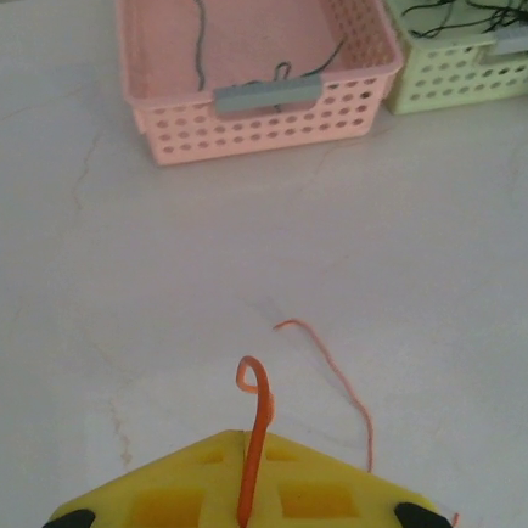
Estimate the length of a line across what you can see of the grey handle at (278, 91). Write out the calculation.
Physical size ≈ 7.8 cm
Edge pixels: (215, 102), (322, 85)
Apparent size = √((322 − 215)² + (102 − 85)²) = 108 px
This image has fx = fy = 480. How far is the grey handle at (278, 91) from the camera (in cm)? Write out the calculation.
Distance = focal length × physical size ÷ apparent size = 480 × 7.8 ÷ 108 = 34.7 cm
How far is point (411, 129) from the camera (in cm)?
42.5
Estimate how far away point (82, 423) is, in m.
0.328
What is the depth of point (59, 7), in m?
0.522
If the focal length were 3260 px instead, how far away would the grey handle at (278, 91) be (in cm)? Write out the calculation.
Distance = focal length × physical size ÷ apparent size = 3260 × 7.8 ÷ 108 = 235.4 cm
